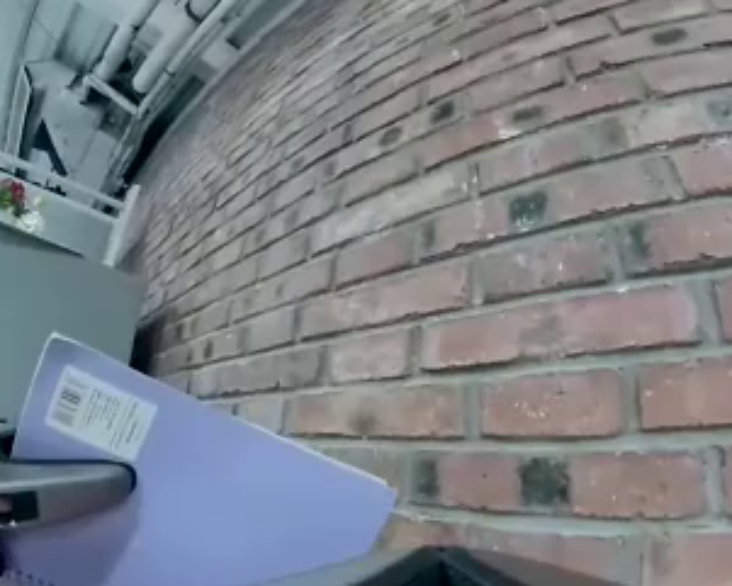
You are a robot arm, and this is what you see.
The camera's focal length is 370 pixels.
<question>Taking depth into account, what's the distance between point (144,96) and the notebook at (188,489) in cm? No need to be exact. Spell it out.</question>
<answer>one hundred eighty-four centimetres</answer>
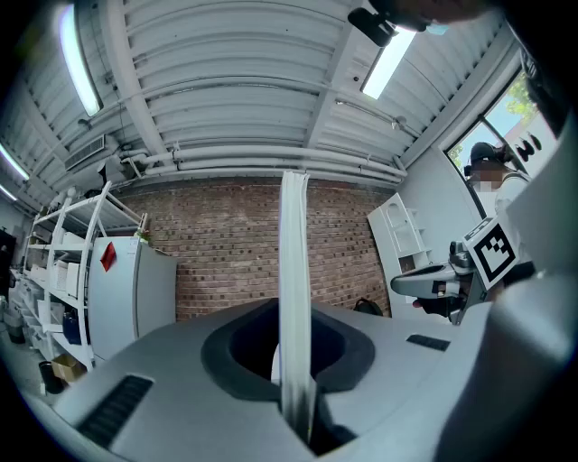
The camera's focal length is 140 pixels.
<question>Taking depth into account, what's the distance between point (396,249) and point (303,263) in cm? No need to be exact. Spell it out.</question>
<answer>one hundred seventy-four centimetres</answer>
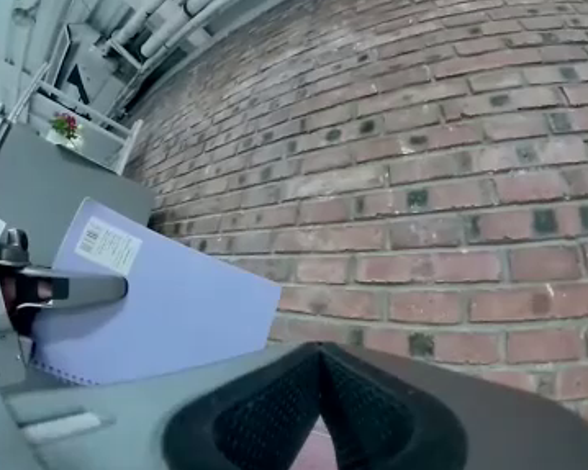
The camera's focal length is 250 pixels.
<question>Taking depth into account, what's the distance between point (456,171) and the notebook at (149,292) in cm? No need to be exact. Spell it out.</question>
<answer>forty-seven centimetres</answer>
